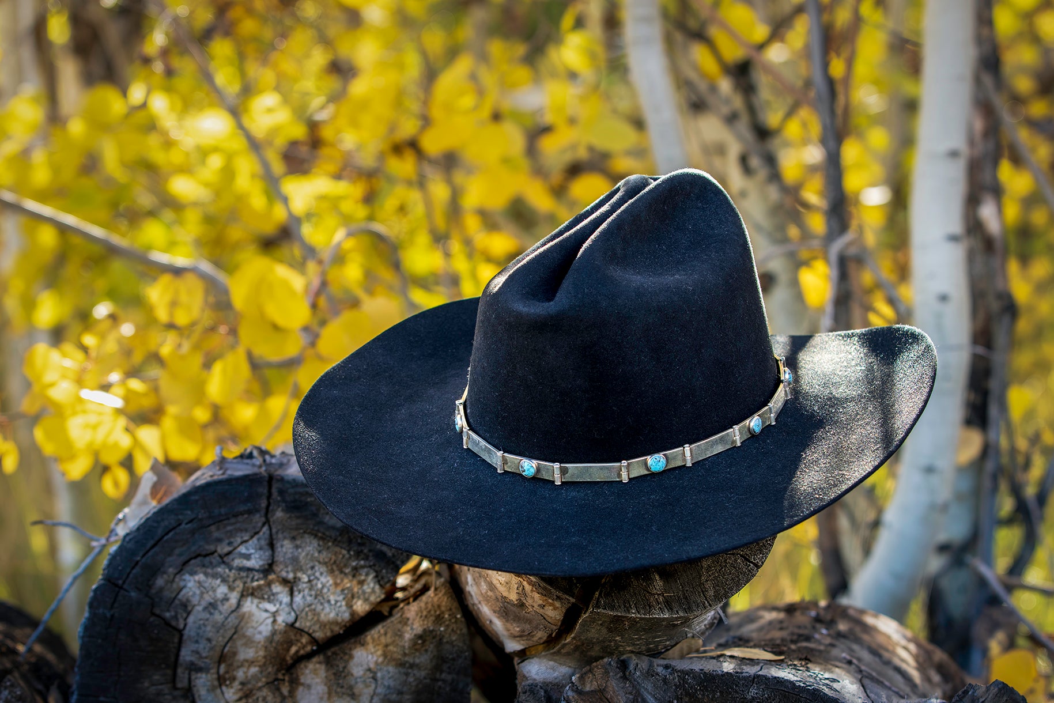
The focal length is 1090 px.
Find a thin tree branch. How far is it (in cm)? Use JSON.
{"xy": [241, 128], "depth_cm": 101.5}
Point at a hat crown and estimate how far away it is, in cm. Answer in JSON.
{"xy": [624, 330], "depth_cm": 58.1}
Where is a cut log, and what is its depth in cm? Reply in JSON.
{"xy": [605, 608], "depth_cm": 62.1}
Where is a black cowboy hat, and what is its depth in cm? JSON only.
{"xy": [609, 401], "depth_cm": 59.0}
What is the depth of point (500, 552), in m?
0.572
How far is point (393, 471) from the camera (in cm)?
63.9
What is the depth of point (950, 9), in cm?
92.8
